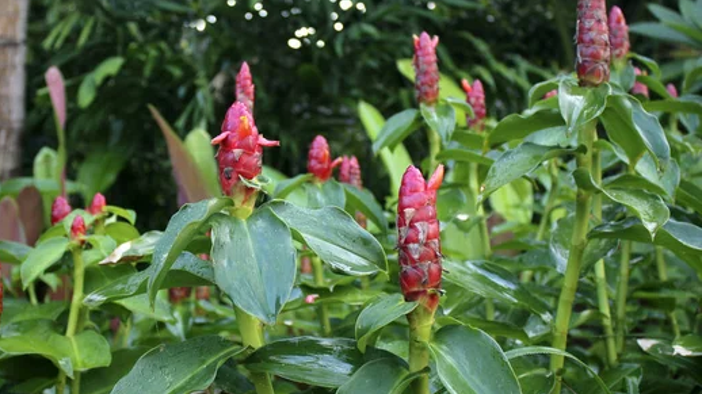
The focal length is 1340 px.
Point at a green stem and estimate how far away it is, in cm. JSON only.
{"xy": [571, 267], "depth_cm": 128.3}
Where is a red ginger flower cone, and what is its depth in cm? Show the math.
Pixel: (419, 237)
Edge pixels: (416, 168), (422, 303)
Apparent size = sqrt((422 - 416)^2 + (303 - 168)^2) = 135 px
True size ≈ 10.5 cm
Depth = focal length * true size / apparent size = 1340 * 10.5 / 135 = 104.2 cm
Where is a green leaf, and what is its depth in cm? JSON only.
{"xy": [156, 389], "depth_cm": 105.3}
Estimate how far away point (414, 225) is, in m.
1.03
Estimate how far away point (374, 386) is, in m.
1.03
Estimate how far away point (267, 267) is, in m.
1.02
